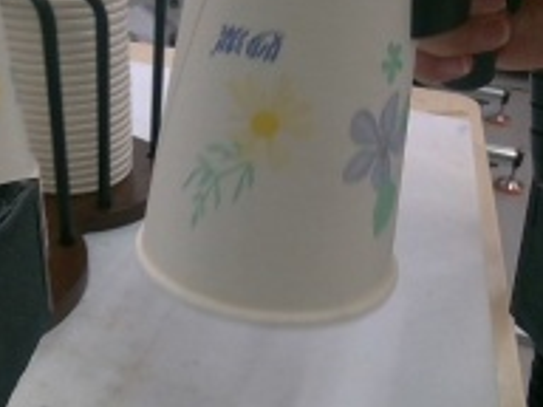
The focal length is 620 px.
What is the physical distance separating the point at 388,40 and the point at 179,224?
0.06 m

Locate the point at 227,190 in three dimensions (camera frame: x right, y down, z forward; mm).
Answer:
(-10, -3, 137)

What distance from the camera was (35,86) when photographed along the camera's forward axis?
0.27 meters

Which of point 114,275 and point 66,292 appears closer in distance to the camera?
point 66,292

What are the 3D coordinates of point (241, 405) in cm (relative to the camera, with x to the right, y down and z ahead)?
(-1.2, 7.8, 23.5)

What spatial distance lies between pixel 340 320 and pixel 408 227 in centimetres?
22.9

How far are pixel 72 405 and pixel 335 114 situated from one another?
160 millimetres

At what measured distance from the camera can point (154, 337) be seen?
0.26 m

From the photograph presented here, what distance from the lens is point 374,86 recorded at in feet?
0.44

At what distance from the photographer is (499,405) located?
0.25m

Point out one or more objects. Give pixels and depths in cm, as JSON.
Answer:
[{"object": "flowered white paper cup", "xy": [278, 139], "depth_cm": 13.2}]

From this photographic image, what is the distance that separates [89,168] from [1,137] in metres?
0.09

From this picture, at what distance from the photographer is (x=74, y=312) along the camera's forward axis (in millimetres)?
269

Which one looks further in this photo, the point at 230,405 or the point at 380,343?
the point at 380,343

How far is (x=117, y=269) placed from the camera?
29.8cm

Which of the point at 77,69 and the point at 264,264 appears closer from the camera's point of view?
the point at 264,264

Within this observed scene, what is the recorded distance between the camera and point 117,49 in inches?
12.14

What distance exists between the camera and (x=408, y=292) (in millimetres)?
310
